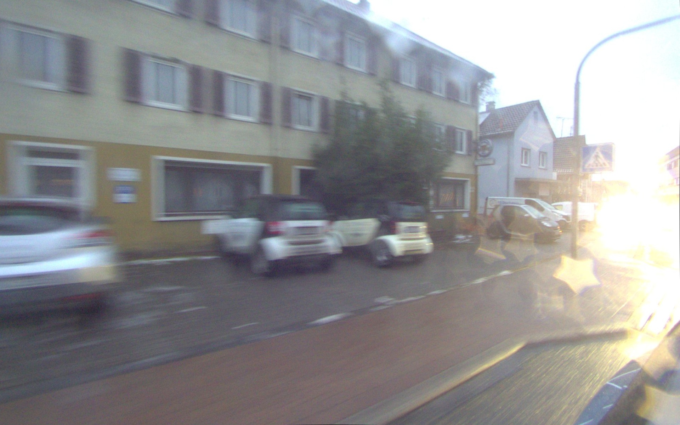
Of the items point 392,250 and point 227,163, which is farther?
point 227,163

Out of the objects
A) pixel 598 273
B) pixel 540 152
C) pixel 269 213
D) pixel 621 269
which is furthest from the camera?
pixel 540 152

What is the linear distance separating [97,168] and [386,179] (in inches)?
298

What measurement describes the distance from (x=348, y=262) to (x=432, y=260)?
2.17m

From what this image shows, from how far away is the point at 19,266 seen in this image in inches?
135

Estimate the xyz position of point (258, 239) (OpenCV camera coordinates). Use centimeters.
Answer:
(-149, 58, 683)

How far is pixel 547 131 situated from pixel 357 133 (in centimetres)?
2306

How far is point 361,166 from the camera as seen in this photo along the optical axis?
10.3 m

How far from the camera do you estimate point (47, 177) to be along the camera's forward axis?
793cm

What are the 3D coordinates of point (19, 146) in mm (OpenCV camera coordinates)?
(-6596, -1243, 7343)

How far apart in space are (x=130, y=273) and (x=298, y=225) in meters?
3.25

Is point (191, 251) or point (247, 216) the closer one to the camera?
point (247, 216)

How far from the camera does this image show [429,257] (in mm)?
9624

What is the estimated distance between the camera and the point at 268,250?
6.50m

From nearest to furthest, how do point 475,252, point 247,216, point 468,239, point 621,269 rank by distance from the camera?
1. point 247,216
2. point 621,269
3. point 475,252
4. point 468,239

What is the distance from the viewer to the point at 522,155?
2496 centimetres

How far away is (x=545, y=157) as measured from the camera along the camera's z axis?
28.1 m

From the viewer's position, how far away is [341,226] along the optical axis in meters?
9.25

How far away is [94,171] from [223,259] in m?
3.62

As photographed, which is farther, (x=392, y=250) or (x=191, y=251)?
(x=191, y=251)

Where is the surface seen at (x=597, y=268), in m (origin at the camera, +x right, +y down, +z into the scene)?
(6.21, 1.38, 8.33)

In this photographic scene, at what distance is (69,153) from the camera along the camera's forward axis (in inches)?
321

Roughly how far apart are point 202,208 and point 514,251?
954cm
